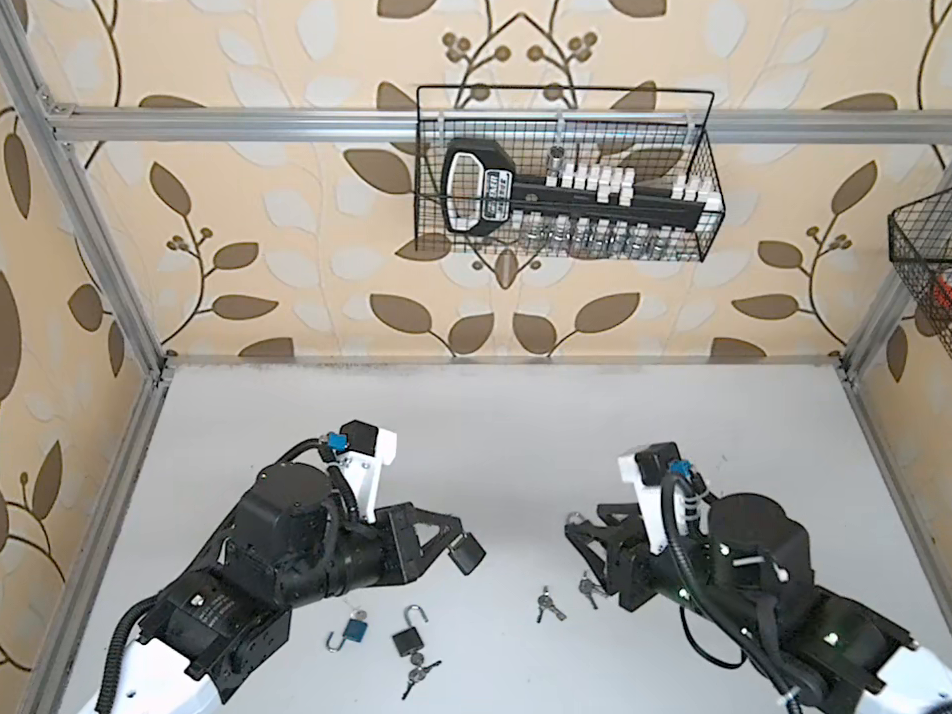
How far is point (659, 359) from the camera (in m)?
1.26
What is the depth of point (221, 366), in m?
1.24
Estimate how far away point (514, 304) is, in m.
1.19
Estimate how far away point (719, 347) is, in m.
1.25
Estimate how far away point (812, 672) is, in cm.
53.6
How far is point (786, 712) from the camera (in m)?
0.53
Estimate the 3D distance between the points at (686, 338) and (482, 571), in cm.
70.9
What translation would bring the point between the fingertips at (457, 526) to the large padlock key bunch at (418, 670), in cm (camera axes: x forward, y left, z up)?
18.6, 4.8, -19.8
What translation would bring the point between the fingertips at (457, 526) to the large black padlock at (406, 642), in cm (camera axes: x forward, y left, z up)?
21.0, 6.4, -17.0
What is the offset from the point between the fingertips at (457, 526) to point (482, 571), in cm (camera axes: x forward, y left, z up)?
-0.2, -2.4, -4.3
